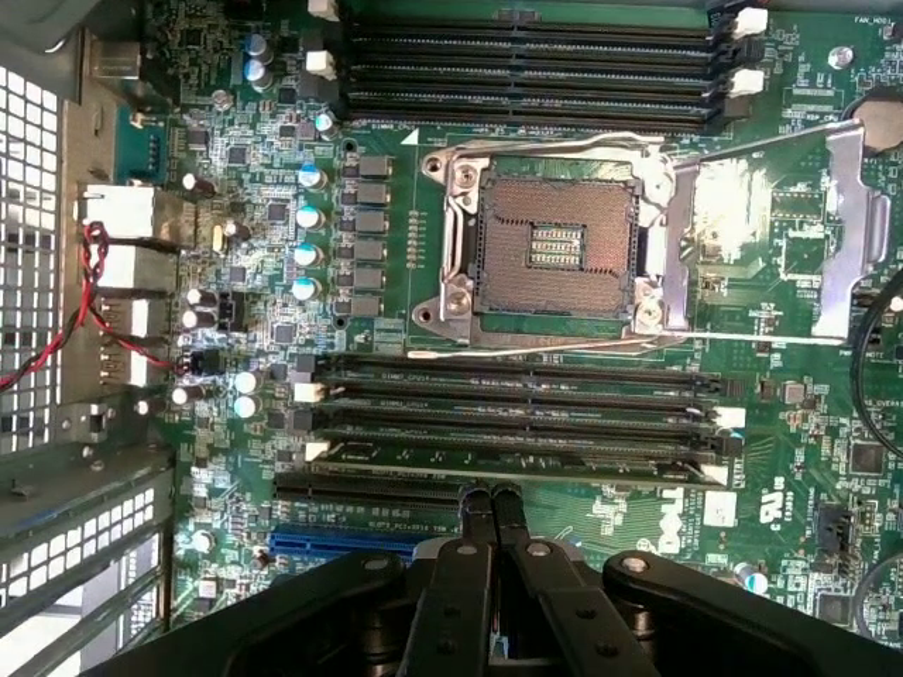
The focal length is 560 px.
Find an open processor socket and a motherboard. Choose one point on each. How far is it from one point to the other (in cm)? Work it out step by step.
Open processor socket: at (558, 246), depth: about 20.6 cm
Motherboard: at (790, 481), depth: about 20.7 cm
Gap in the image plane: about 12.5 cm
Depth gap = 20.7 - 20.6 = 0.1 cm
Distance = sqrt(gap in the image plane^2 + depth gap^2) = sqrt(12.5^2 + 0.1^2) = 12.5 cm
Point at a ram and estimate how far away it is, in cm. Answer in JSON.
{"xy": [565, 454], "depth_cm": 20.9}
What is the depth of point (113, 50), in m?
0.187
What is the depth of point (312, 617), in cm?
8.6
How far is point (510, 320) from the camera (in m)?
0.208
